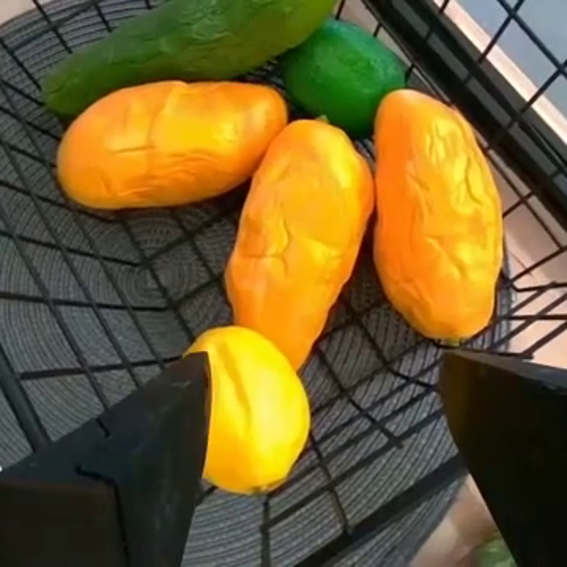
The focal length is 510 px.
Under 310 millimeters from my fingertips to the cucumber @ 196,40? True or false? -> True
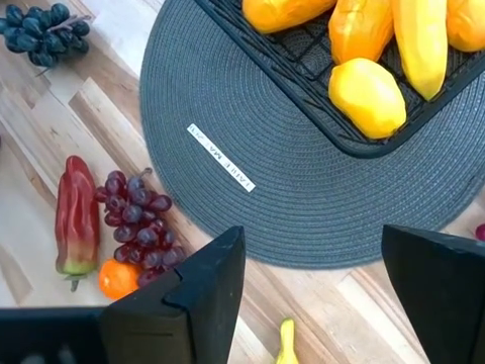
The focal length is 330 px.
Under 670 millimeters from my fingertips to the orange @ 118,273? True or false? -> True
